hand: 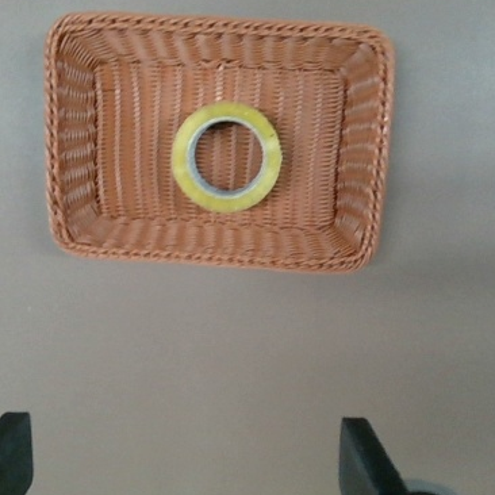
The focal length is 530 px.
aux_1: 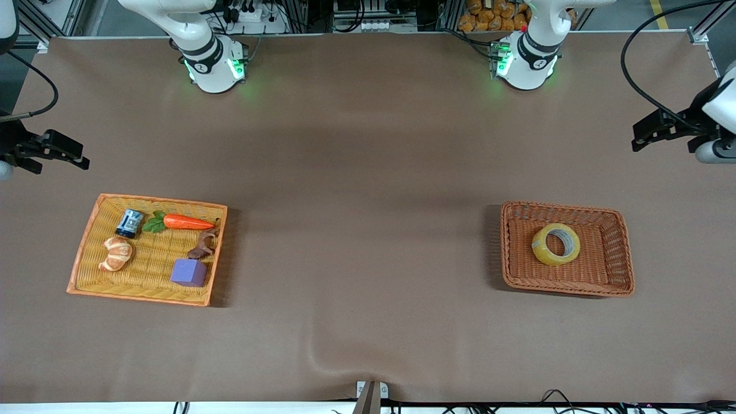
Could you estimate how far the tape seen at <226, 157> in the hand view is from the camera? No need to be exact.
0.59 metres, roughly.

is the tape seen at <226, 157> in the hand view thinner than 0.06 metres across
no

